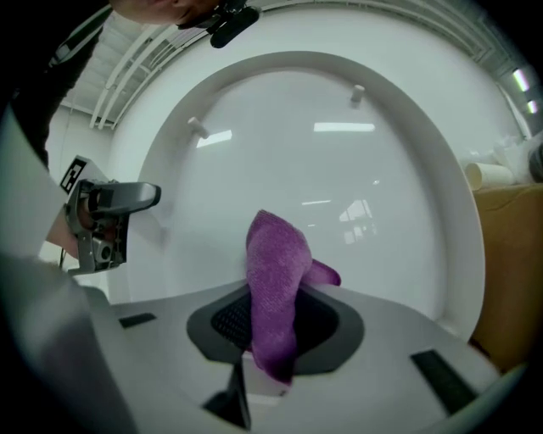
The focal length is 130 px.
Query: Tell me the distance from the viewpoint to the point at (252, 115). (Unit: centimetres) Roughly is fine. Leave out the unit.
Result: 16
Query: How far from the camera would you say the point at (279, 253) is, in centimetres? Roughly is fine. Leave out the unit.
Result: 9
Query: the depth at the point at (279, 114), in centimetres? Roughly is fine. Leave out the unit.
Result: 15
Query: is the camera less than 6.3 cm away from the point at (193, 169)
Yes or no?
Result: No.
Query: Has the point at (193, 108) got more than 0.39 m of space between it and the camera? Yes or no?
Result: No.
